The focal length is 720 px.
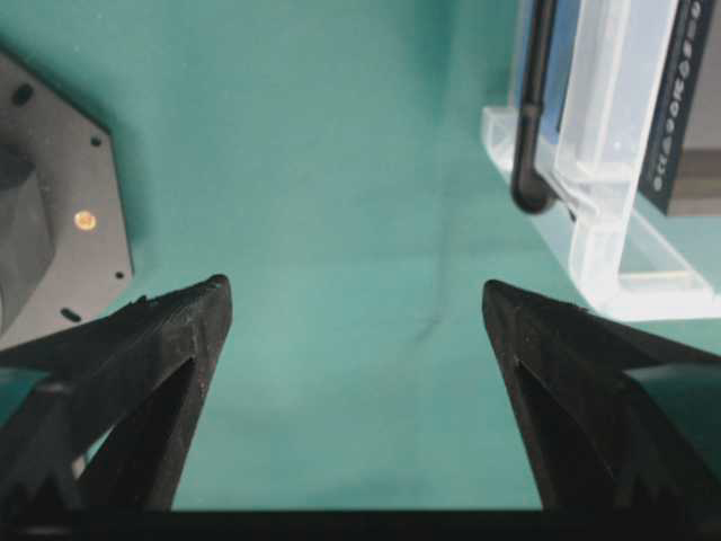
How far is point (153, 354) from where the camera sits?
13.3 cm

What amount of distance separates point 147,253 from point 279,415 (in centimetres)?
14.9

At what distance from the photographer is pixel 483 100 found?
0.390 m

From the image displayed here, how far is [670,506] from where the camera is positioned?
0.087 meters

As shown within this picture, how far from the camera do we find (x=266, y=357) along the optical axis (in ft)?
1.518

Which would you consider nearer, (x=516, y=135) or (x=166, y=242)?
(x=516, y=135)

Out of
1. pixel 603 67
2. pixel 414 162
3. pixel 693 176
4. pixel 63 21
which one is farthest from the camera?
pixel 414 162

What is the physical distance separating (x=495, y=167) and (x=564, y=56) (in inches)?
4.30

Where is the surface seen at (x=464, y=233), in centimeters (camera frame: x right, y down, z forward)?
(7.0, -1.9, 43.1)

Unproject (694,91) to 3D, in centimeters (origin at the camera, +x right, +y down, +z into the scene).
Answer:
(13.8, -6.9, 28.5)

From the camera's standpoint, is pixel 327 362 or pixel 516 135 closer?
pixel 516 135

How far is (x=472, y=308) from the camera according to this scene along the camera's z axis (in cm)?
46.0

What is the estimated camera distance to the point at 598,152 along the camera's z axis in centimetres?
24.2

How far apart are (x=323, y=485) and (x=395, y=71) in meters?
0.305

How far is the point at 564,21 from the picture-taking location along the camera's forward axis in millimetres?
299

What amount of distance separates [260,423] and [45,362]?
39.1cm

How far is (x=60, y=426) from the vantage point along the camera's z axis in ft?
0.329

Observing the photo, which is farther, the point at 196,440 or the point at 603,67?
the point at 196,440

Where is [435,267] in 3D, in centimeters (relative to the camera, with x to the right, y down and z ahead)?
(5.3, 0.1, 44.2)

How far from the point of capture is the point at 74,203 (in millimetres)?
390

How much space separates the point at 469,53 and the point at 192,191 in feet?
0.549

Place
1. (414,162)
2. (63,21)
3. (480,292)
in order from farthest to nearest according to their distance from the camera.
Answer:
(480,292), (414,162), (63,21)

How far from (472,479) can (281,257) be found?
24.1 cm
